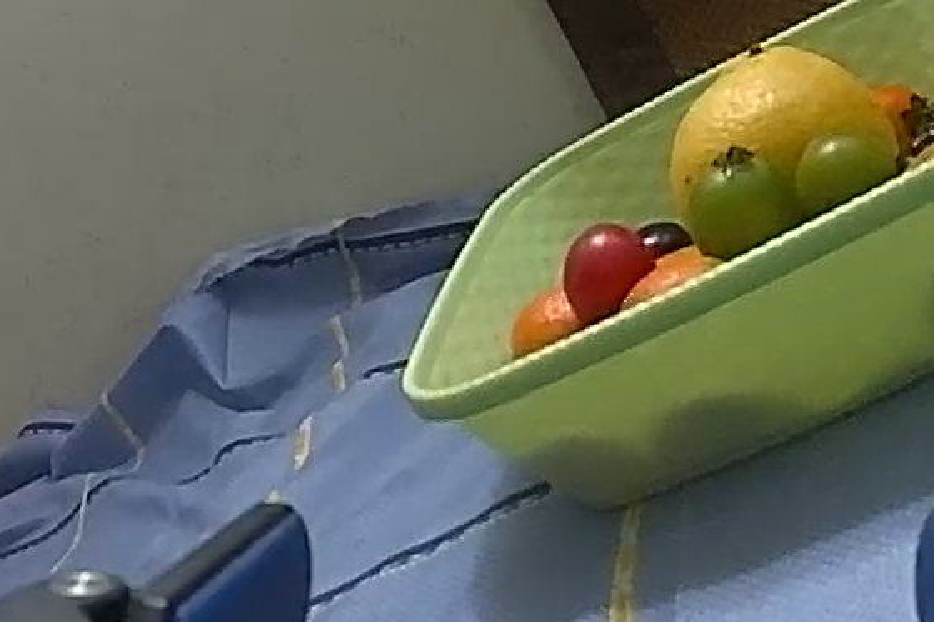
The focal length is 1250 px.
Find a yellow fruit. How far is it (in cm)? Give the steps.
Position in the image: (771, 104)
Opposite edges: (673, 147), (871, 87)
Size in pixels = √((871 - 673)² + (147 - 87)²) = 207 px
Actual size ≈ 5.7 cm
Distance = focal length · actual size / size in pixels = 1250 · 5.7 / 207 = 34.4 cm
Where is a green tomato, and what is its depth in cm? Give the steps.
Position in the image: (743, 202)
Opposite edges: (689, 226), (784, 178)
Size in pixels = √((784 - 689)² + (226 - 178)²) = 106 px
Actual size ≈ 2.7 cm
Distance = focal length · actual size / size in pixels = 1250 · 2.7 / 106 = 31.8 cm
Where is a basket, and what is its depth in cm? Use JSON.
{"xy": [883, 292], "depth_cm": 26.6}
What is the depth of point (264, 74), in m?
0.583
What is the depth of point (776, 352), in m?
0.274
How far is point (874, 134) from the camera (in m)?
0.309
